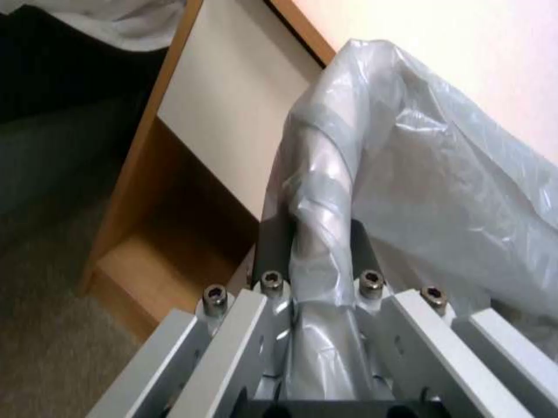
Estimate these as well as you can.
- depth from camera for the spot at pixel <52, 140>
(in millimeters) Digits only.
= 412
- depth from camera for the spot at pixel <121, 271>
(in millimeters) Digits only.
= 433
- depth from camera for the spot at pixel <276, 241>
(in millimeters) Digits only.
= 113
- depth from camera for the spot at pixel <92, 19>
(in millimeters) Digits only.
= 270
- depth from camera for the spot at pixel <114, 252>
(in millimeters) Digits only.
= 444
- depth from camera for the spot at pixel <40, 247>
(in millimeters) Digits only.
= 441
